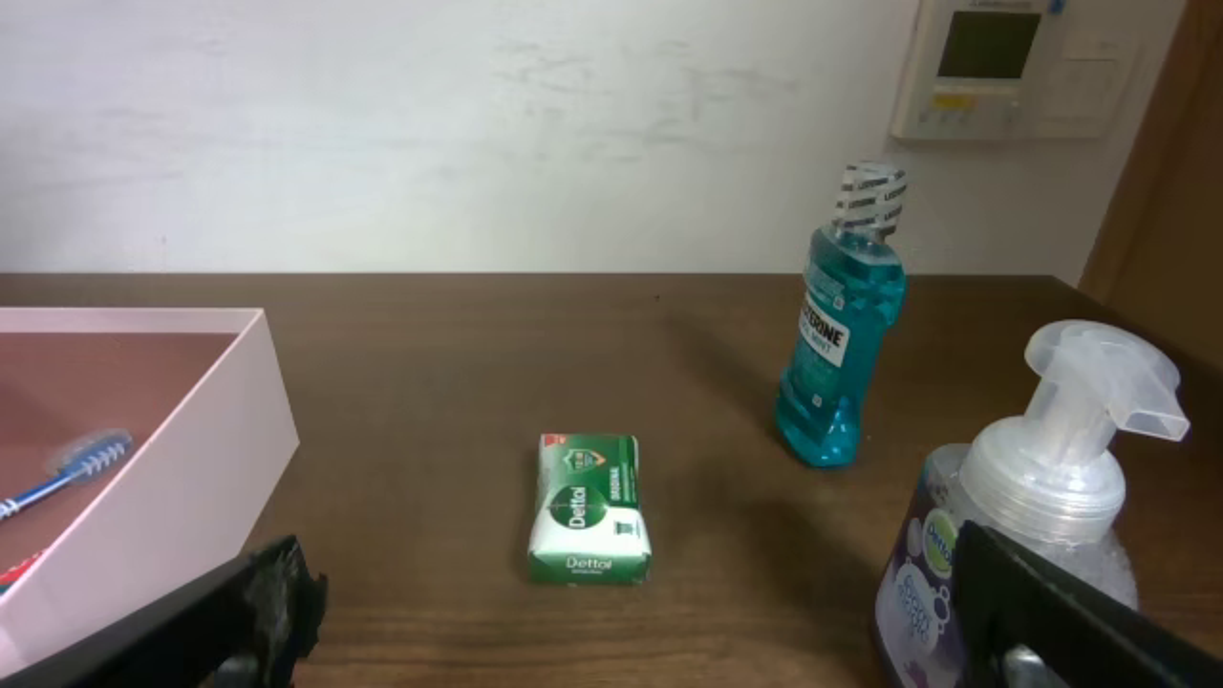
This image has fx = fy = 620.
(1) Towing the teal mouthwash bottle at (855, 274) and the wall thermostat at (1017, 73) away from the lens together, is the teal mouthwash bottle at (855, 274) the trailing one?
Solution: yes
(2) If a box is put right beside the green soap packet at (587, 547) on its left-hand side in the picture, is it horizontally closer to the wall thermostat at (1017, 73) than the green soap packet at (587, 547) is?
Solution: no
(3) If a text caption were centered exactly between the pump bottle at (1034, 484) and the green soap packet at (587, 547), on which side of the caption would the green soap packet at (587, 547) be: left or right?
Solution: left
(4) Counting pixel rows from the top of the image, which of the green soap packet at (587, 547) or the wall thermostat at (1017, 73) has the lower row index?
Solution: the wall thermostat
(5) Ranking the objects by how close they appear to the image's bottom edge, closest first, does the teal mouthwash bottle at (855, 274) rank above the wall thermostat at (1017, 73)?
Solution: yes
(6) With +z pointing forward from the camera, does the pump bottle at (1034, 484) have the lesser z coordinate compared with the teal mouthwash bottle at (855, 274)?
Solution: yes
